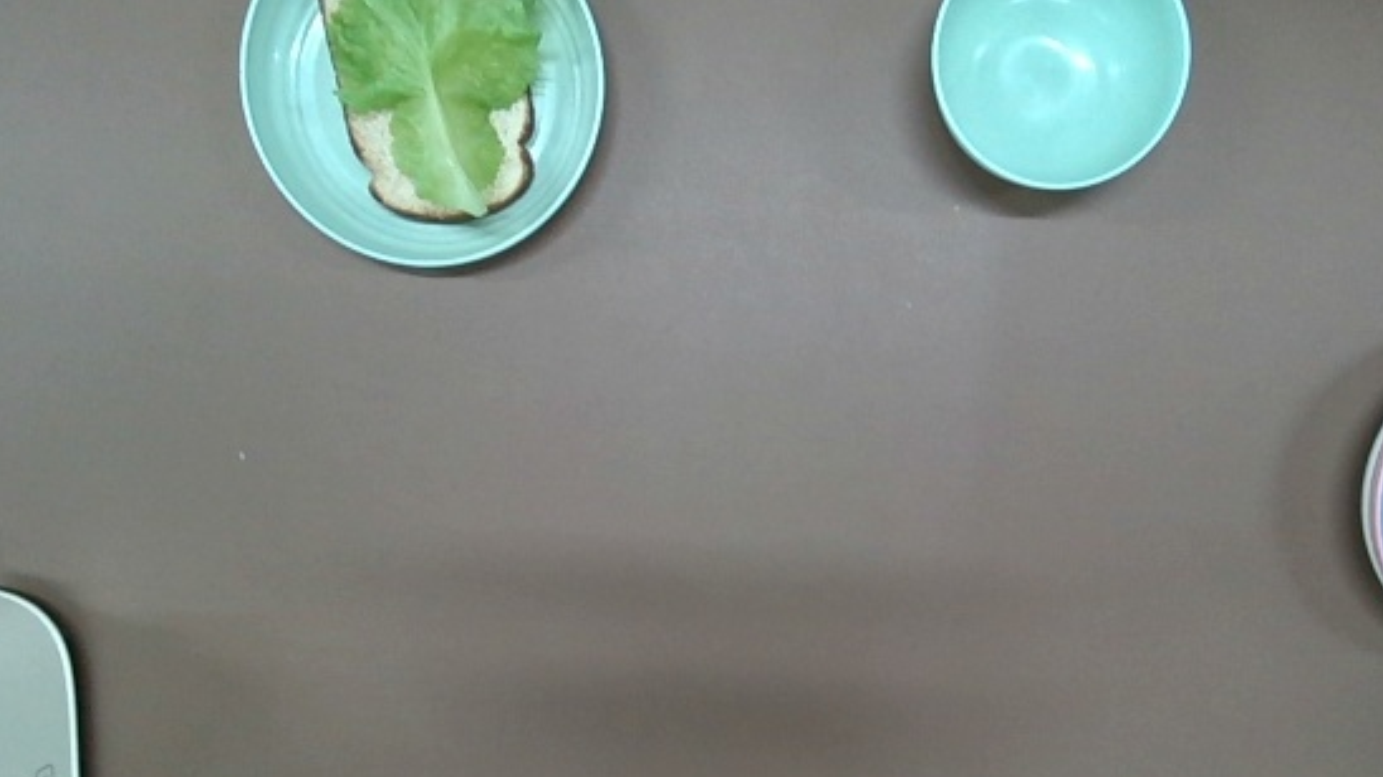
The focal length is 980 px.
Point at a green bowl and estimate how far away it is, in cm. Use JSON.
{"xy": [1063, 29], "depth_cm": 53.9}
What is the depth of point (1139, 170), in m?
0.560
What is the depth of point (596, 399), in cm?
57.7
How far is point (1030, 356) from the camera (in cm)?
57.3
